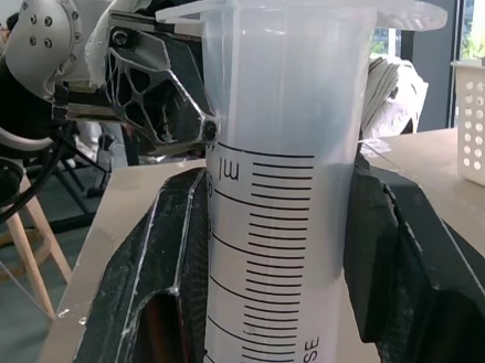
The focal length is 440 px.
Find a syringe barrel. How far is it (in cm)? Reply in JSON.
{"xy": [285, 59], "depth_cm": 7.6}
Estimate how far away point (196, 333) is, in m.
0.068
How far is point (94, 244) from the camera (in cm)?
41.3
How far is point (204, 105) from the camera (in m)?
0.100
